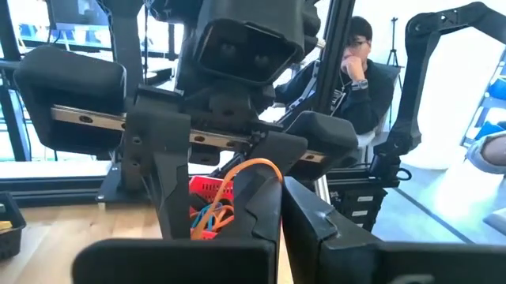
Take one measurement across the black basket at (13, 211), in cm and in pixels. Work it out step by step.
Actual size ≈ 8.0 cm
Opposite edges: (13, 199), (13, 255)
Size in pixels = 255 - 199 = 56 px
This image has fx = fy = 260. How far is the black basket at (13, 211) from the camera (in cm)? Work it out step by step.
Depth = focal length * actual size / size in pixels = 260 * 8.0 / 56 = 37.1 cm
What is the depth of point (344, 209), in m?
0.64
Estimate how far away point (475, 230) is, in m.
1.92
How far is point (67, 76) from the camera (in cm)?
11.3
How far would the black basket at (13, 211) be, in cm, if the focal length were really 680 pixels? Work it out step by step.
Depth = focal length * actual size / size in pixels = 680 * 8.0 / 56 = 97.1 cm
